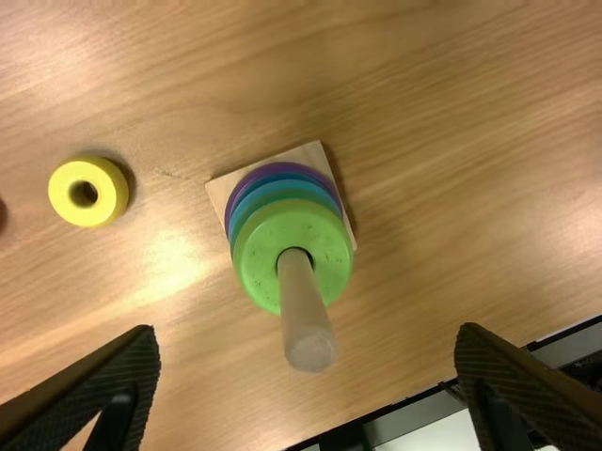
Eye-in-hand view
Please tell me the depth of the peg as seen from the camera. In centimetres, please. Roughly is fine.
Approx. 12 cm
